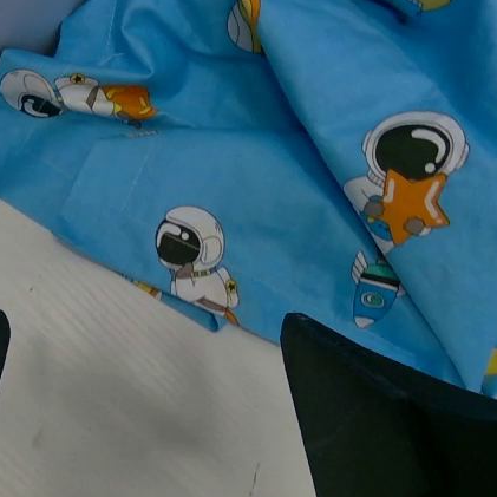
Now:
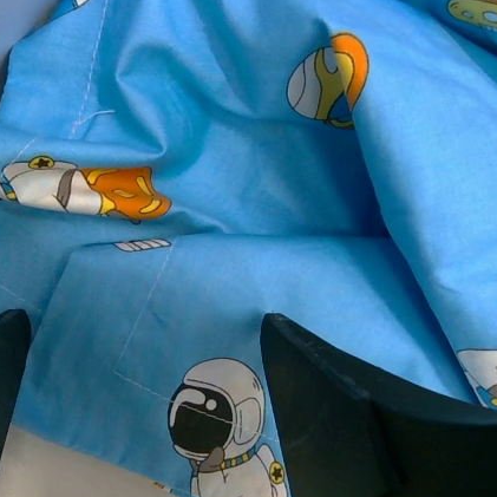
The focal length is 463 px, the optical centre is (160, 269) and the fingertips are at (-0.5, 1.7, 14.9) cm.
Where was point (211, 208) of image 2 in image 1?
[187, 115]
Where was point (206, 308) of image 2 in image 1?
[180, 172]
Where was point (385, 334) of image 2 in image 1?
[303, 188]
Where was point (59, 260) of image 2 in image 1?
[88, 147]
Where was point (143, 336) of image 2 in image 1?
[140, 190]
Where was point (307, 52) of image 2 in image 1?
[231, 2]
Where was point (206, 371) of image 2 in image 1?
[181, 213]
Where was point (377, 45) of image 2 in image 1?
out of view
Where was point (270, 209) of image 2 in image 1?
[230, 118]
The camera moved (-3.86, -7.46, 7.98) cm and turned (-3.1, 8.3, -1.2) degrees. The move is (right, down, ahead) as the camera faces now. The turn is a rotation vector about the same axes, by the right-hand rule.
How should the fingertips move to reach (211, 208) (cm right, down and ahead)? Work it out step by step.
Same point in image 1: (187, 115)
Lens distortion: small
Corrected for the turn = (187, 115) rotated by (3.1, -8.3, 1.2) degrees = (123, 86)
Shift in y = 86 - 208 = -122 px
Pixels from centre = 86 - 269 = -183 px
Depth = (focal length · move down - pixels from centre · move ahead) / shift = (463 · (-7.46) - (-183) · 7.98) / (-122) = (-3453.98 - (-1460.34)) / (-122) = -1993.64 / (-122) = 16.3 cm
Right of the camera = (x - centre x) · depth / focal length = (211 - 160) · 16.3 / 463 = 1.8 cm
Down from the camera = (y - centre y) · depth / focal length = (208 - 269) · 16.3 / 463 = -2.1 cm
From the fingertips = (right, down, depth) - fingertips = (1.8, -2.1, 16.3) - (-0.5, 1.7, 14.9) = (2.3, -3.8, 1.4) cm
Between the fingers? no
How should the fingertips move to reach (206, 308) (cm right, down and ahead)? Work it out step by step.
Same point in image 1: (180, 172)
Lens distortion: small
Corrected for the turn = (180, 172) rotated by (3.1, -8.3, 1.2) degrees = (115, 145)
Shift in y = 145 - 308 = -163 px
Pixels from centre = 145 - 269 = -124 px
Depth = (focal length · move down - pixels from centre · move ahead) / shift = (463 · (-7.46) - (-124) · 7.98) / (-163) = (-3453.98 - (-989.52)) / (-163) = -2464.46 / (-163) = 15.1 cm
Right of the camera = (x - centre x) · depth / focal length = (206 - 160) · 15.1 / 463 = 1.5 cm
Down from the camera = (y - centre y) · depth / focal length = (308 - 269) · 15.1 / 463 = 1.3 cm
From the fingertips = (right, down, depth) - fingertips = (1.5, 1.3, 15.1) - (-0.5, 1.7, 14.9) = (2.0, -0.4, 0.2) cm
Between the fingers? maybe
